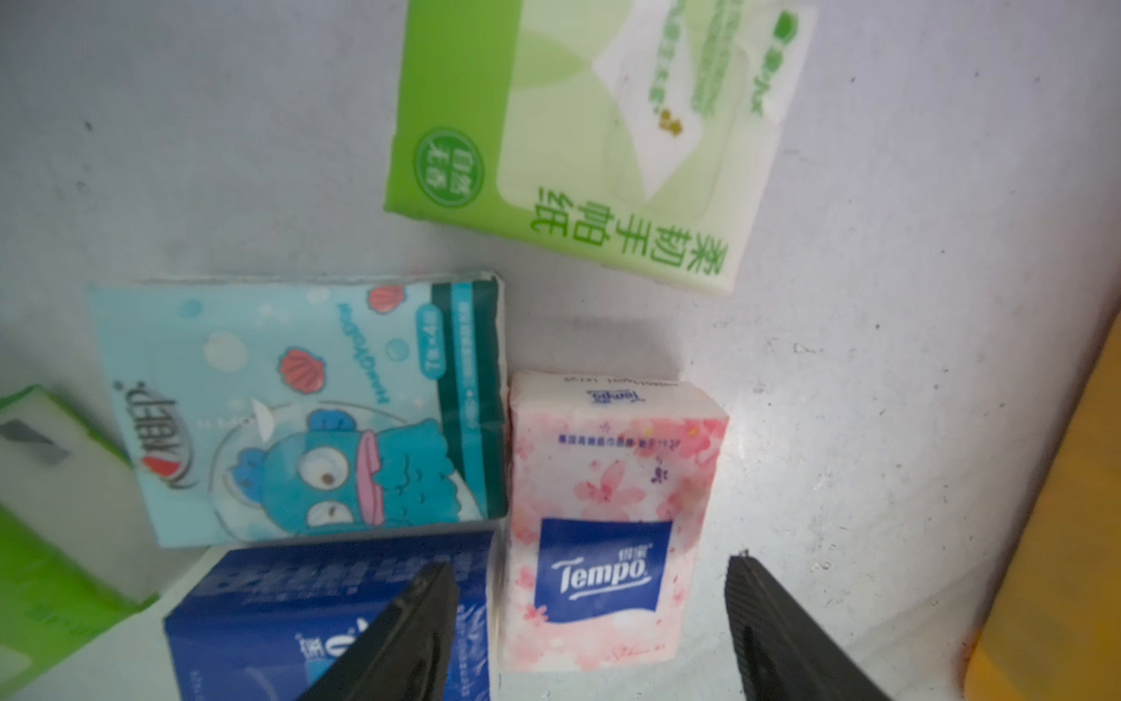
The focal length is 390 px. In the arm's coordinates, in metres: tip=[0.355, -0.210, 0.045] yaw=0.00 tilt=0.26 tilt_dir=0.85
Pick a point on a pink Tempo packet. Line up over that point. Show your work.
Pink Tempo packet: pixel (612, 521)
Where the gripper would land: (573, 569)
Gap right in the image ≈ 0.009 m
Gap up in the image ≈ 0.012 m
Image right, in the arm's axes = (cos(yaw), sin(yaw)) = (cos(0.00), sin(0.00)) = (1.000, 0.000)
Image up, in the arm's axes = (-sin(yaw), cos(yaw)) = (0.000, 1.000)
Move = gap right * image right + gap up * image up = 0.009 * (1.000, 0.000) + 0.012 * (0.000, 1.000) = (0.009, 0.012) m
New position = tip + move = (0.355, -0.210) + (0.009, 0.012) = (0.364, -0.198) m
Distance to move = sqrt(0.009^2 + 0.012^2) = 0.015 m
Already lined up (within 0.02 m)? 0.015 < 0.02, so yes
